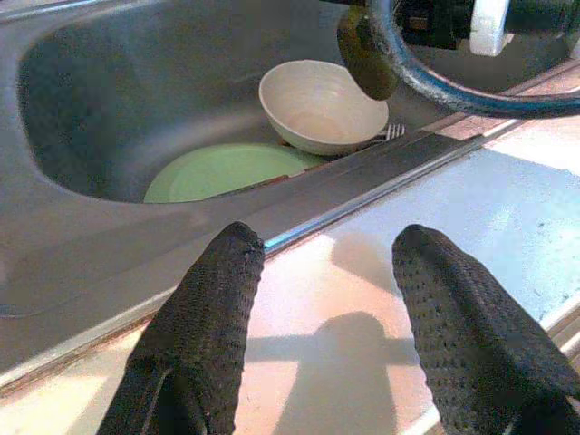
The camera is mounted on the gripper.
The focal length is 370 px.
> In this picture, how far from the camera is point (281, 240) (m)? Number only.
0.146
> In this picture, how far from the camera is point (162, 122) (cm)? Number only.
44.2
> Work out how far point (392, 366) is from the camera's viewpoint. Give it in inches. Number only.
4.5
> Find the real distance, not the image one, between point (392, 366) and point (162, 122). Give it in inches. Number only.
16.3
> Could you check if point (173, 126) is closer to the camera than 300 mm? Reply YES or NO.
NO.
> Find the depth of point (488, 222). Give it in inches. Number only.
5.9
